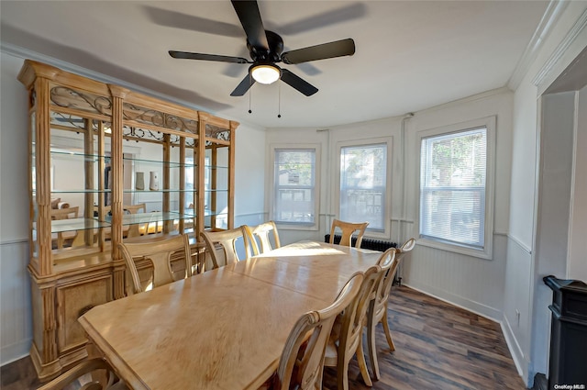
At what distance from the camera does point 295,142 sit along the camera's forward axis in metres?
4.41

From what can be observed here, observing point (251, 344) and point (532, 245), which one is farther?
point (532, 245)

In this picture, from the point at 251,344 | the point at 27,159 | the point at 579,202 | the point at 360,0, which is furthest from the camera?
the point at 27,159

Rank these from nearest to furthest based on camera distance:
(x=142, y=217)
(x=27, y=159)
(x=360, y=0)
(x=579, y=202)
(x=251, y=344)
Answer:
(x=251, y=344), (x=360, y=0), (x=579, y=202), (x=27, y=159), (x=142, y=217)

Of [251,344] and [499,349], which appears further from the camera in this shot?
[499,349]

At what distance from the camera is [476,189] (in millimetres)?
2898

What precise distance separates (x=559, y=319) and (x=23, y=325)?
157 inches

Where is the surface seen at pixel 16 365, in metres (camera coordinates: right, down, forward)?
(-2.18, 1.35, 1.91)

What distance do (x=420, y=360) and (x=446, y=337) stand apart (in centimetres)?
53

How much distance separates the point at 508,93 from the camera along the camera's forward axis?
260 centimetres

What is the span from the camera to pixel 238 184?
4.00 m

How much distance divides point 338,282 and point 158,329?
1.15 m

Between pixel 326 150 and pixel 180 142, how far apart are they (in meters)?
2.42

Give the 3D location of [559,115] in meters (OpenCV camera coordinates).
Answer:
(1.90, -0.57, 1.72)

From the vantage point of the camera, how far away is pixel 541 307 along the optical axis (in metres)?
1.77

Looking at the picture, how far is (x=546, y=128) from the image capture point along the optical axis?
1.76 m

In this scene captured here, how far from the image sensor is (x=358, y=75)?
2328 mm

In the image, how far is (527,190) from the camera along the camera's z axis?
205cm

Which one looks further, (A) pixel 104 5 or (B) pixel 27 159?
(B) pixel 27 159

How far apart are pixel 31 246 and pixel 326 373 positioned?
263cm

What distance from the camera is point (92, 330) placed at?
1.11 m

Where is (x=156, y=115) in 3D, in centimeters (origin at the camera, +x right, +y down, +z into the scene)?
(-142, -83, 250)

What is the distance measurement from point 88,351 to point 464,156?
12.8 ft
